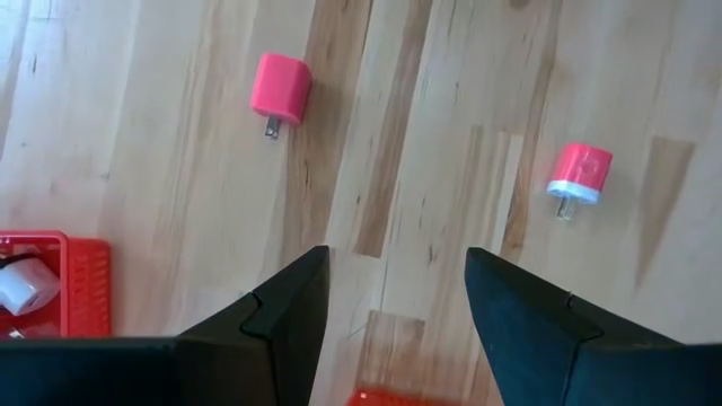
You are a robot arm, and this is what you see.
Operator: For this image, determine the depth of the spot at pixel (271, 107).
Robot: 0.247 metres
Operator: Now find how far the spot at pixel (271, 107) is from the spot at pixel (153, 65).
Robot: 0.117 metres
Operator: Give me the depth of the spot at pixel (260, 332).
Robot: 0.060 metres
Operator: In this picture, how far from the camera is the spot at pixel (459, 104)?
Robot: 0.276 metres
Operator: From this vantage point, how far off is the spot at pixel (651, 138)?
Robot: 0.270 metres
